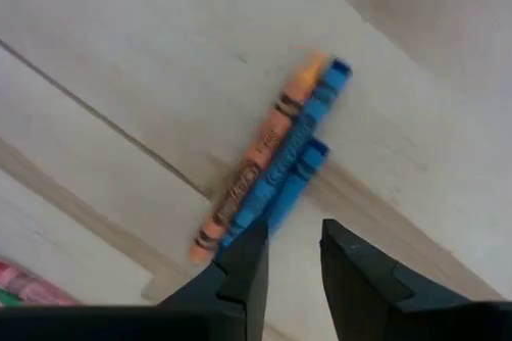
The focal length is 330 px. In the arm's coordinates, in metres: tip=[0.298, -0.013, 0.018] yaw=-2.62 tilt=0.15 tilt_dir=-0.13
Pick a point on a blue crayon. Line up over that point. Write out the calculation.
Blue crayon: pixel (336, 76)
Spot straight below the gripper: (303, 211)
Error right in the image: about 0.010 m
Error up in the image: about 0.051 m
Image right, in the arm's axes = (cos(yaw), sin(yaw)) = (cos(-2.62), sin(-2.62)) = (-0.867, -0.498)
Image up, in the arm's axes = (-sin(yaw), cos(yaw)) = (0.498, -0.867)
Move = error right * image right + error up * image up = 0.010 * (-0.867, -0.498) + 0.051 * (0.498, -0.867) = (0.017, -0.049) m
Goal = tip + move = (0.298, -0.013) + (0.017, -0.049) = (0.315, -0.062) m
Distance to move = sqrt(0.017^2 + (-0.049)^2) = 0.052 m
Lined up before moving (within 0.02 m)? 0.052 >= 0.02, so no
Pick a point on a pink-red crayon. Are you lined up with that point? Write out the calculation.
Pink-red crayon: pixel (34, 290)
Spot straight below the gripper: (303, 211)
Error right in the image: about -0.117 m
Error up in the image: about -0.039 m
Image right, in the arm's axes = (cos(yaw), sin(yaw)) = (cos(-2.62), sin(-2.62)) = (-0.867, -0.498)
Image up, in the arm's axes = (-sin(yaw), cos(yaw)) = (0.498, -0.867)
Move = error right * image right + error up * image up = -0.117 * (-0.867, -0.498) + (-0.039) * (0.498, -0.867) = (0.082, 0.092) m
Goal = tip + move = (0.298, -0.013) + (0.082, 0.092) = (0.380, 0.079) m
Distance to move = sqrt(0.082^2 + 0.092^2) = 0.123 m
Lined up (within 0.02 m)? 0.123 >= 0.02, so no
